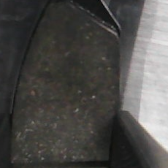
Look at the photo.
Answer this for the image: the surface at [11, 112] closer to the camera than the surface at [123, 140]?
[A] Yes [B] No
[B] No
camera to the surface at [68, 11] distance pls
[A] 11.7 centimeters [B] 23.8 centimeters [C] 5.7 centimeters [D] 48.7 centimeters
[A] 11.7 centimeters
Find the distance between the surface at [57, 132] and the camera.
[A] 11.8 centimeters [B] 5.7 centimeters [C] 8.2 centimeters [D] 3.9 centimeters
[A] 11.8 centimeters
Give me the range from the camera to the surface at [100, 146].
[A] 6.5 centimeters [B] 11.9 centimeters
[B] 11.9 centimeters
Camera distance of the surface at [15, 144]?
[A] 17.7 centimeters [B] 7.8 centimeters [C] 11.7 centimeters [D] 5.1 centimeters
[C] 11.7 centimeters
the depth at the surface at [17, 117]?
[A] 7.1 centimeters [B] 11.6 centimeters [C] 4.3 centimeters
[B] 11.6 centimeters
